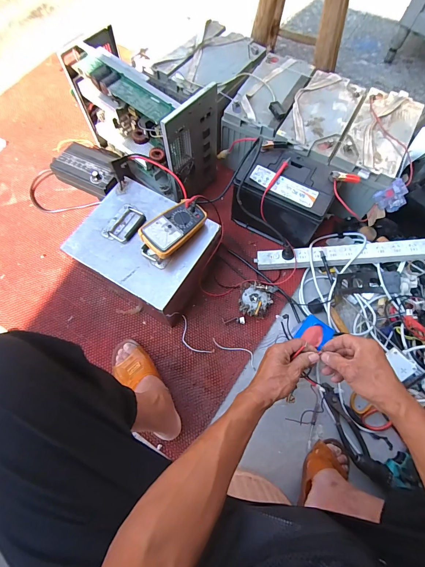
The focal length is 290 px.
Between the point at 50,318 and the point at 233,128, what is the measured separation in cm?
76.4

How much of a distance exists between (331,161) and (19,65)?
149.6cm

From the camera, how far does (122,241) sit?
729 mm

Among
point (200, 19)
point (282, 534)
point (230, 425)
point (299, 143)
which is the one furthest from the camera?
point (200, 19)

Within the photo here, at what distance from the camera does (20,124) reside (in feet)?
3.596

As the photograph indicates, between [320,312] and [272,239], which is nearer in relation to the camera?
[320,312]

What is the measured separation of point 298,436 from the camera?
71.9 cm

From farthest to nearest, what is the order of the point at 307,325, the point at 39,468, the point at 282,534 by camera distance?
1. the point at 307,325
2. the point at 282,534
3. the point at 39,468

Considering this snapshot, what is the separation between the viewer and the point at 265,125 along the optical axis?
825 millimetres

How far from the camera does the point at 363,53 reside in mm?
1278

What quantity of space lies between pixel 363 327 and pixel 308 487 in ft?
1.389

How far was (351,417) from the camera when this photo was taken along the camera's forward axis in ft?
2.405

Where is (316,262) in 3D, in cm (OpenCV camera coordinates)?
(29.7, -6.1, 83.6)

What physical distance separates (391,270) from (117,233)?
76.5cm

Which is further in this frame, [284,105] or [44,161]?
[44,161]

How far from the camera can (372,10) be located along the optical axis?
1408 millimetres

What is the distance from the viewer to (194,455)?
14.62 inches

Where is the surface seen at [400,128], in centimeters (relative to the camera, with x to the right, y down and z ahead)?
(52.3, -43.1, 81.8)

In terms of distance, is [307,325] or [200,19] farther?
[200,19]

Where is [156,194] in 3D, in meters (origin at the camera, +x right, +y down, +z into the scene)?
(-0.149, -0.236, 0.781)

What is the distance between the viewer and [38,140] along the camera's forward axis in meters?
1.078

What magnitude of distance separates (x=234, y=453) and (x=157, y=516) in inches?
5.05

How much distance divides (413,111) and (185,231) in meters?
0.753
